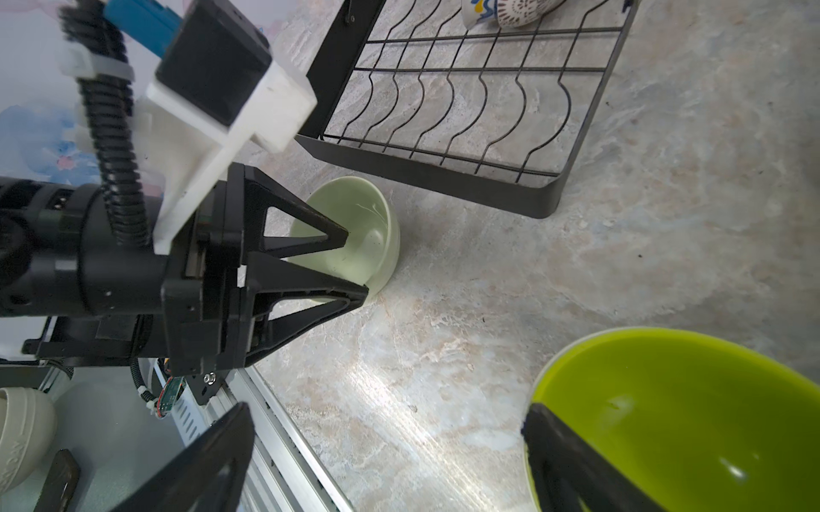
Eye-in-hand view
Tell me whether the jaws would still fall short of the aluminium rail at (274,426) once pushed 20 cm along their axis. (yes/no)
No.
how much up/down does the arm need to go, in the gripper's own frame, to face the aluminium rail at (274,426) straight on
Down by 20.8 cm.
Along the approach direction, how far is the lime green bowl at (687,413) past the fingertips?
3.8 cm.
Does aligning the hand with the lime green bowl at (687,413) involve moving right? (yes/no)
Yes.
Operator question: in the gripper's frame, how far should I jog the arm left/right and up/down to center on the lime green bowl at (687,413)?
Right by 15.3 cm, then down by 4.7 cm.
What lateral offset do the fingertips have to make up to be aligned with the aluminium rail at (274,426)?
Left by 13.0 cm.
